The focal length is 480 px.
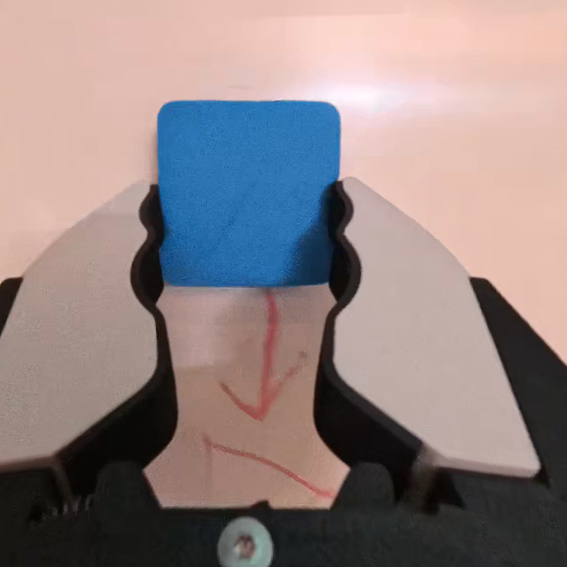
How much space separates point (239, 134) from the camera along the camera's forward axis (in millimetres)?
124

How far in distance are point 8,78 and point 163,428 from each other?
121 millimetres

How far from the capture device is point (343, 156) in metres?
0.149

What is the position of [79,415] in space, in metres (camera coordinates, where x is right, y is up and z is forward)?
(-0.029, -0.018, 0.068)

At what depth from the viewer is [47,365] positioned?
7.4 centimetres

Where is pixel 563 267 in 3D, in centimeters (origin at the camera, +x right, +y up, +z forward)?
(8.9, 0.7, 16.3)

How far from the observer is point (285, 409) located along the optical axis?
6.45 inches

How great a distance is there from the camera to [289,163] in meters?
0.127

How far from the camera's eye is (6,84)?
13.4cm

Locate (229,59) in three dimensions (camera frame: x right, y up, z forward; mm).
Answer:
(-17, 70, 139)

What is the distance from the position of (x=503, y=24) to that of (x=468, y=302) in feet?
0.350

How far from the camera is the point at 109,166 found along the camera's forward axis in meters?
0.142

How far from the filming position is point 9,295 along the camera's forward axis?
85 millimetres

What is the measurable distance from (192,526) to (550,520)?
0.042 metres

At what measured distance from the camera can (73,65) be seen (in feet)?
0.441

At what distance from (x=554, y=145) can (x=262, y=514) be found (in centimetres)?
14.9
